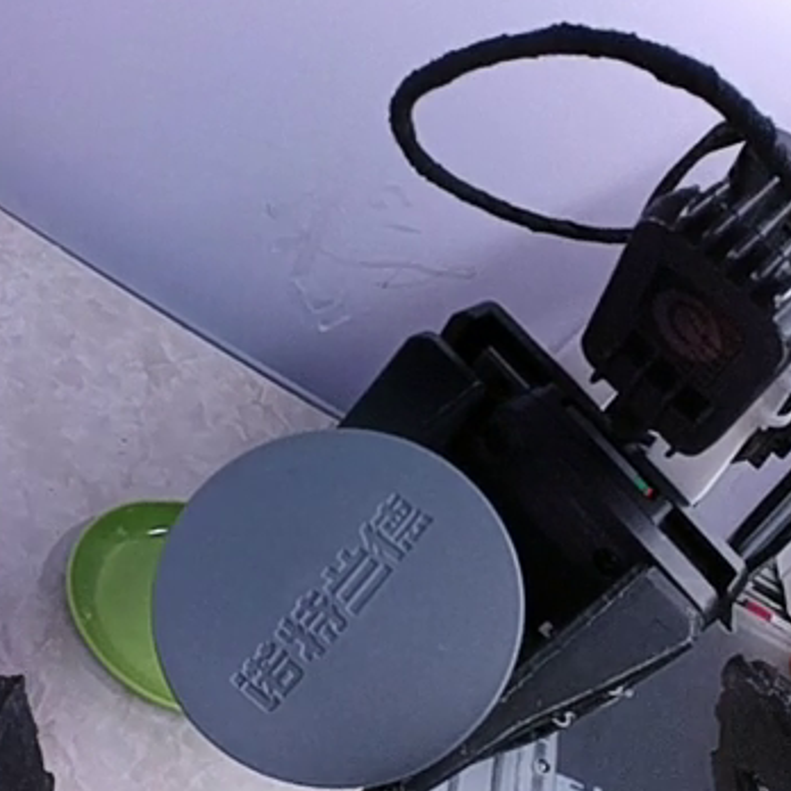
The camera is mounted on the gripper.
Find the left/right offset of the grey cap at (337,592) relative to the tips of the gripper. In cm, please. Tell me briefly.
It comes to 0.5 cm to the left.
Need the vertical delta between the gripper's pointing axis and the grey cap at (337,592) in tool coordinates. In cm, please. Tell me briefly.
That's 0.9 cm up, gripper frame.
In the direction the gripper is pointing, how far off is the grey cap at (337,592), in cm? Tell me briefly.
It's 1.6 cm.
